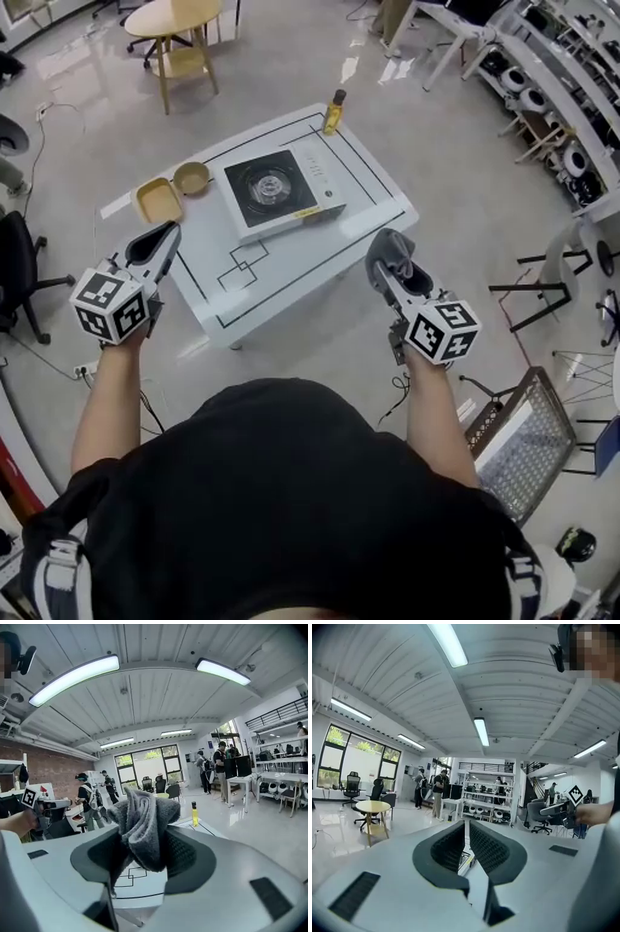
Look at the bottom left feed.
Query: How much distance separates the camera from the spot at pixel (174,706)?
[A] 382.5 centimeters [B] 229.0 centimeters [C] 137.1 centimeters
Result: [B]
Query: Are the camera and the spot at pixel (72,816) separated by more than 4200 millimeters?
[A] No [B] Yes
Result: [A]
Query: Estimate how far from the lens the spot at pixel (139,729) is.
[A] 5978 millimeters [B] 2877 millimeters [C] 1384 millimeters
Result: [B]
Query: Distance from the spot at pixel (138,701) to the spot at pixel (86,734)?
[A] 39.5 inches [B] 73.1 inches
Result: [B]
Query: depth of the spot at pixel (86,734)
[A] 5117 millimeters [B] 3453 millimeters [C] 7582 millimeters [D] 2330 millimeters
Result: [D]
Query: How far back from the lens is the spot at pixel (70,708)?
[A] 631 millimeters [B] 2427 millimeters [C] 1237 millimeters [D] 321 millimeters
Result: [C]
